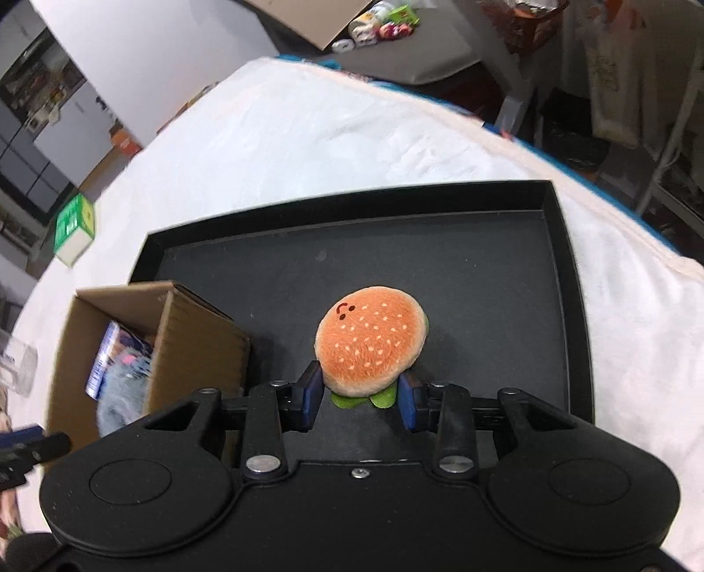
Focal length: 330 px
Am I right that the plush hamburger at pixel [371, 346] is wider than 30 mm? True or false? true
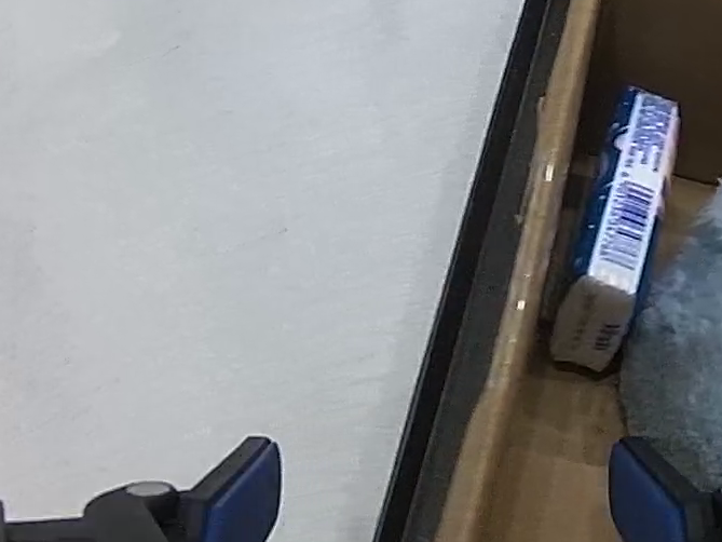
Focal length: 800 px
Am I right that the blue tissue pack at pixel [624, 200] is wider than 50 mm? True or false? false
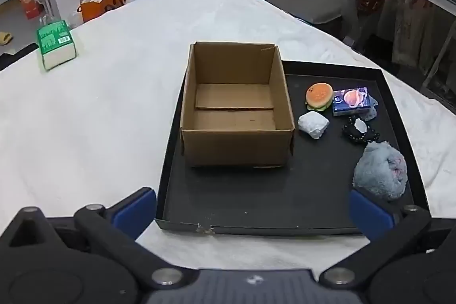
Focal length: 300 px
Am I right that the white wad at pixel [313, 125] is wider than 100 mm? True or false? false
